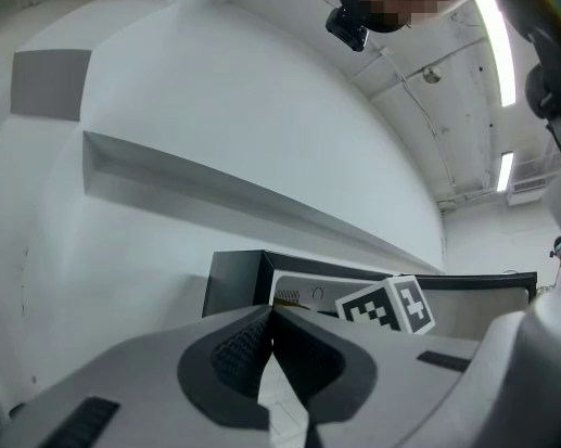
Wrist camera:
Operator: what depth is point (395, 151) at
Give it in centimeters.
Robot: 152.6 centimeters
Operator: So how far away from us is point (191, 155) in this picture? Give it in centimeters.
Robot: 42.0 centimeters
Operator: please estimate depth for point (198, 196)
Give it in centimeters.
Robot: 56.1 centimeters
Operator: need distance point (191, 155) to point (198, 196)
Give it in centimeters.
Robot: 17.9 centimeters
Operator: Report the depth value at point (265, 278). Give it in centimeters.
Robot: 19.9 centimeters
